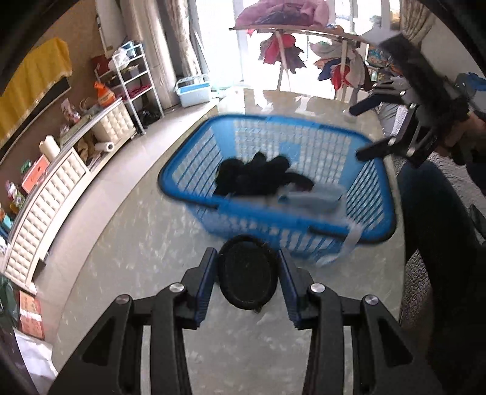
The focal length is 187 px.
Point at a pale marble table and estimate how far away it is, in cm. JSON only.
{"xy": [127, 268], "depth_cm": 27.6}
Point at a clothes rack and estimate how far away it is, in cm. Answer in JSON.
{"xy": [280, 48], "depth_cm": 67.3}
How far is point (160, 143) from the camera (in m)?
1.291
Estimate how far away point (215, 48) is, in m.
1.449
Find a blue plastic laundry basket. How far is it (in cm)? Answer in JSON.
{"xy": [194, 158], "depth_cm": 25.5}
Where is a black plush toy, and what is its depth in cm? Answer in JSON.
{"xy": [255, 178], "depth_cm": 26.7}
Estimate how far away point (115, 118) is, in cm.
113.6
